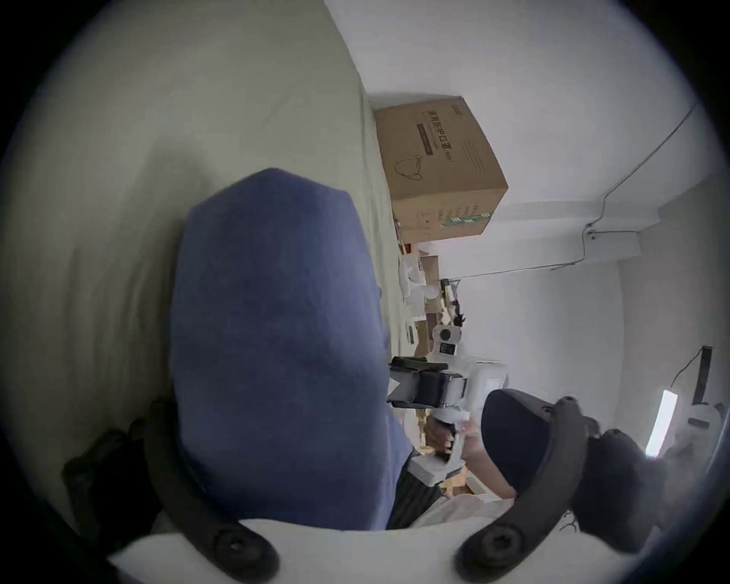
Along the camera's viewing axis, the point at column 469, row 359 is 23.7 centimetres out.
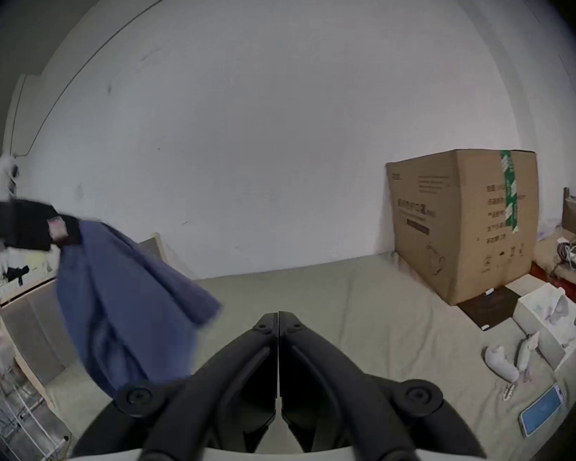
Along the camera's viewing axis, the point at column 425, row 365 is 33.7 centimetres out.
